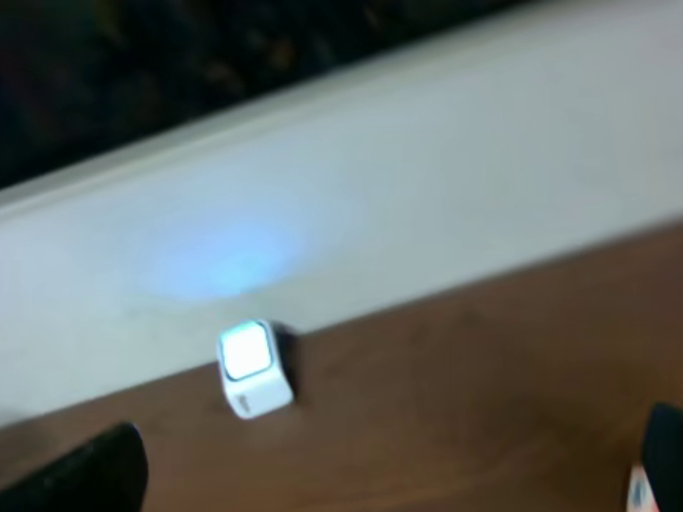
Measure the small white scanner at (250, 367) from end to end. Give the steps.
Real size ≈ 14.2 cm
Opposite edges: (239, 325), (264, 413)
Size in pixels = √((264 - 239)² + (413 - 325)²) = 91 px
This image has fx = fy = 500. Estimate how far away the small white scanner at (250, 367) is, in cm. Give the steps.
Distance from the camera = focal length × real size / size in pixels = 500 × 14.2 / 91 = 78.0 cm
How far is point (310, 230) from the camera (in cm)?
74.1
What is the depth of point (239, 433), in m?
0.740
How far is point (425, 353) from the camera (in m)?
0.764
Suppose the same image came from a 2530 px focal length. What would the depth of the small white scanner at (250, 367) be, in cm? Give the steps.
Distance from the camera = focal length × real size / size in pixels = 2530 × 14.2 / 91 = 394.8 cm
